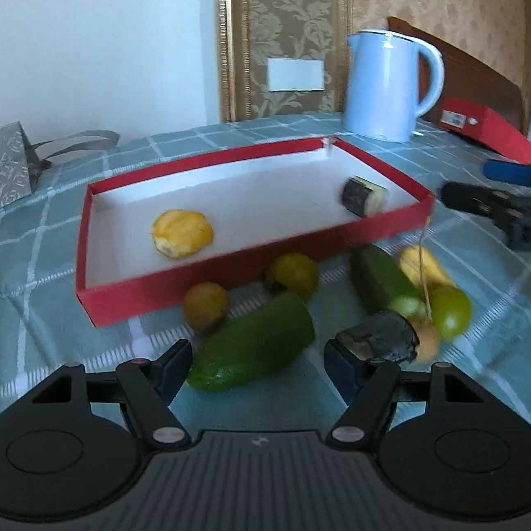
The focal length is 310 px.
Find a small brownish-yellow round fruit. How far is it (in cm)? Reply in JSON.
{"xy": [206, 306], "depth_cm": 17.0}
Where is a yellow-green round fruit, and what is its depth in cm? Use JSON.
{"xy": [293, 275], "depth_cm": 18.5}
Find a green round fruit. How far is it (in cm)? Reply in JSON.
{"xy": [451, 312], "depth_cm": 15.6}
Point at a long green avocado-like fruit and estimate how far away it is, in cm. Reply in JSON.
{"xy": [256, 347], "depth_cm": 14.4}
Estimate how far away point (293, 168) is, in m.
0.368
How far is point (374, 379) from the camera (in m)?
0.085
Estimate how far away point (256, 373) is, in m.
0.145
